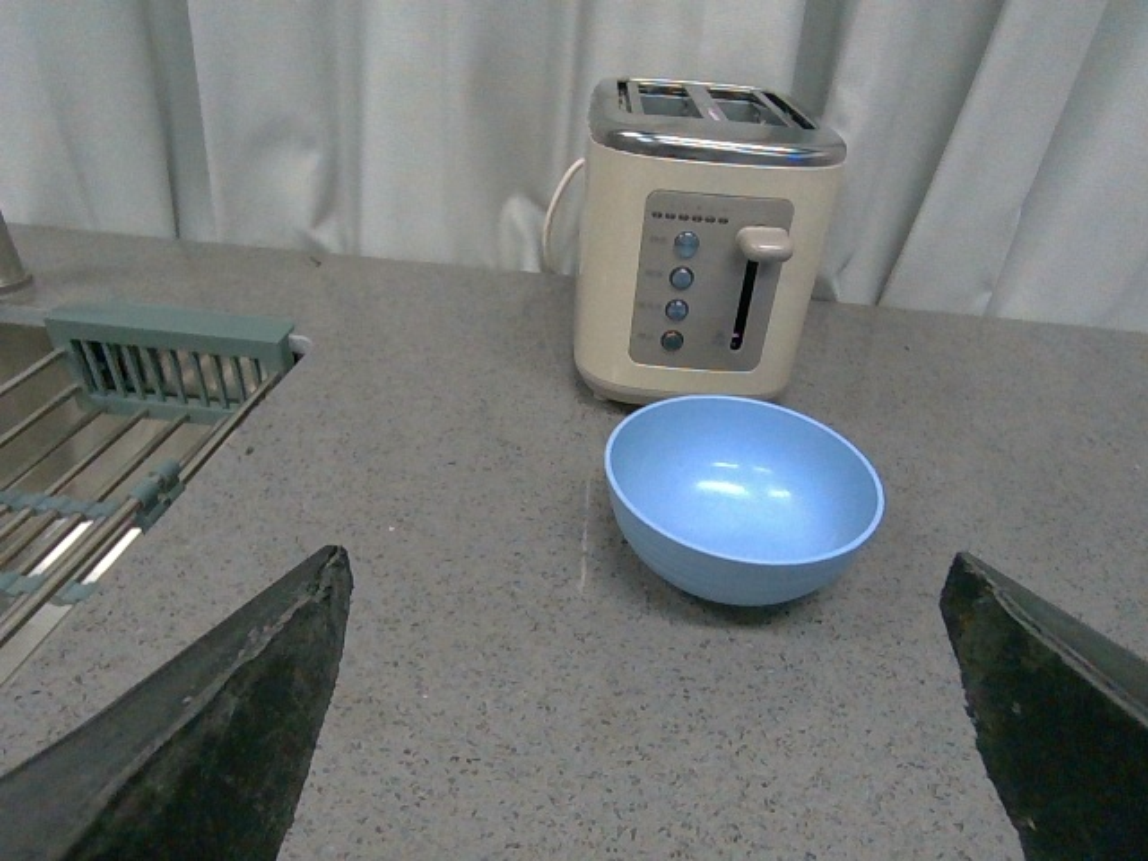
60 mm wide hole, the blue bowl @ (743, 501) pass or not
Nope.

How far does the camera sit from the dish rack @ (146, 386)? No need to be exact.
Roughly 612 mm.

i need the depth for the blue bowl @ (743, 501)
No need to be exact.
Roughly 413 mm.

